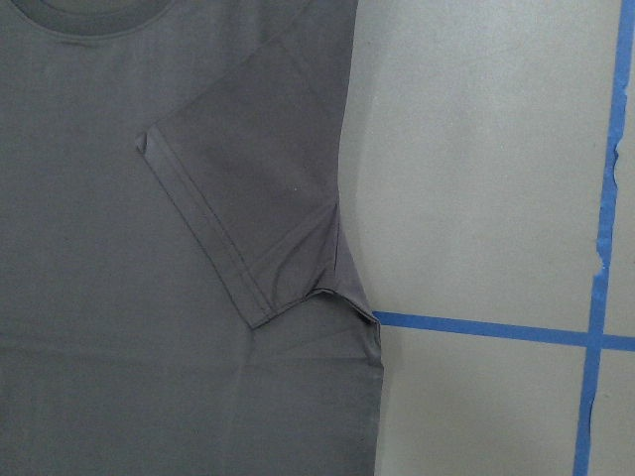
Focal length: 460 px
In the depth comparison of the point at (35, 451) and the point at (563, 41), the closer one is the point at (563, 41).
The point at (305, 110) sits 34 cm from the camera.
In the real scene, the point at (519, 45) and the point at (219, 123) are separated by 22 cm, point to point.
